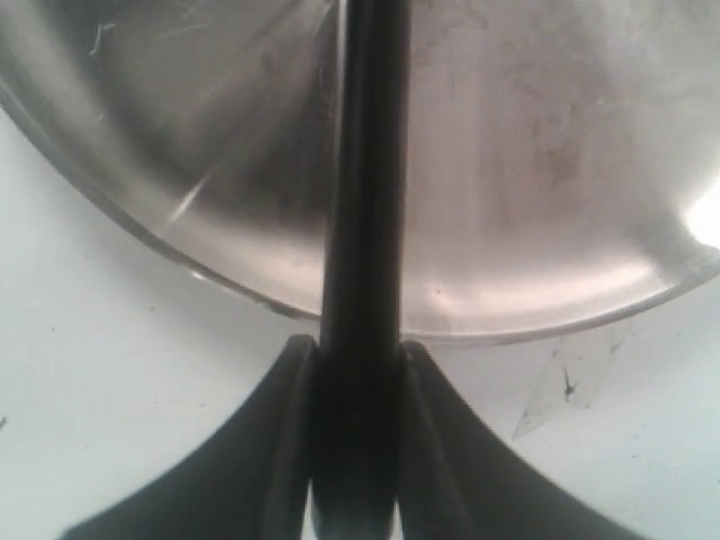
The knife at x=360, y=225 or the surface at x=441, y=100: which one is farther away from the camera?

My answer is the surface at x=441, y=100.

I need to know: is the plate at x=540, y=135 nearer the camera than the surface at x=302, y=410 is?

no

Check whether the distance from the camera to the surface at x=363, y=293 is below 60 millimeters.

no

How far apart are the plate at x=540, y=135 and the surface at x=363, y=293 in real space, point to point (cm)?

The distance is about 6.9 centimeters.

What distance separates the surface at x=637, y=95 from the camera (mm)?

Its depth is about 146 millimeters.

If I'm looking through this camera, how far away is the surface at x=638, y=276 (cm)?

I'd estimate 15.5 centimeters.

